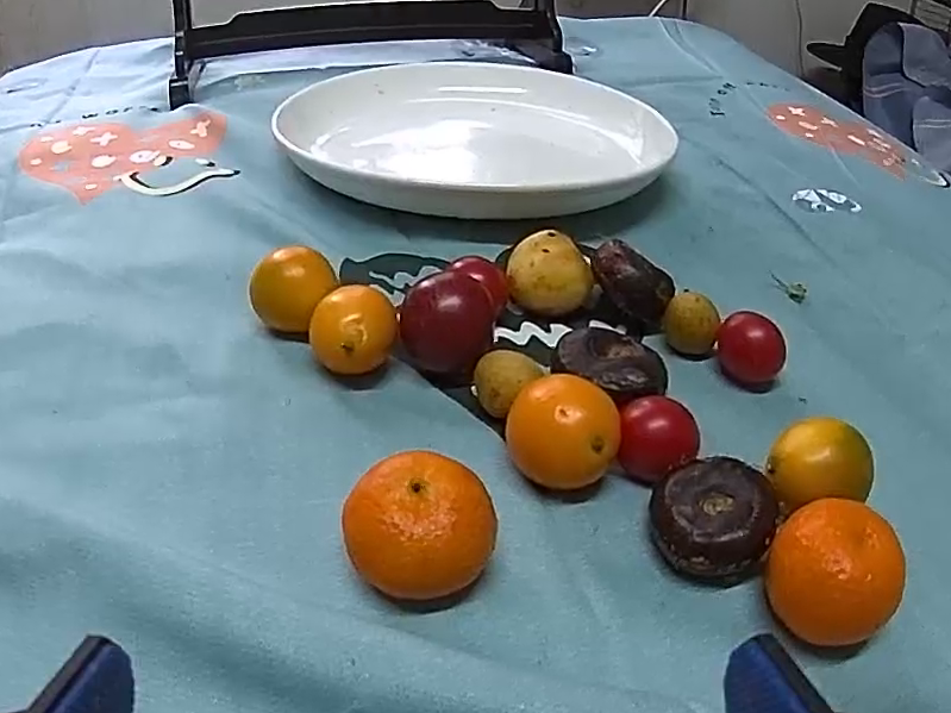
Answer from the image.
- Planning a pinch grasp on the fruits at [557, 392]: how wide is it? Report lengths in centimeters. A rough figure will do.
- 4 centimeters
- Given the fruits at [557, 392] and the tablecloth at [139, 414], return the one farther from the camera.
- The tablecloth
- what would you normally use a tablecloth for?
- it's used to cover and protect a table, or to make it look nicer.
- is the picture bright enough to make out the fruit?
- yes, it's well lit and the fruit is easy to see.
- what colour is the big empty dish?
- the dish is white.
